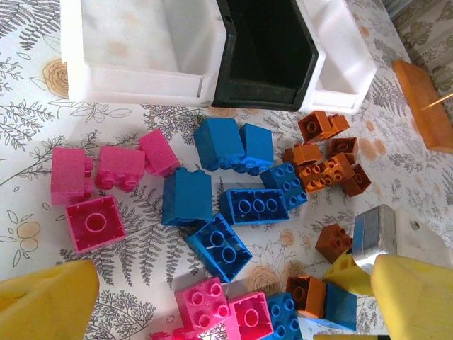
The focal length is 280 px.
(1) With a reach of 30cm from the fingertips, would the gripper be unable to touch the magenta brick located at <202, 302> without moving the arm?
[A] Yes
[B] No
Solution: B
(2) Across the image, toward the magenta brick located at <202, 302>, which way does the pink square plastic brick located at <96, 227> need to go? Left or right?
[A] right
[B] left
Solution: A
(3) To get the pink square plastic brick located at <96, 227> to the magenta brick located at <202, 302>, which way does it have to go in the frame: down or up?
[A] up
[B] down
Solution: B
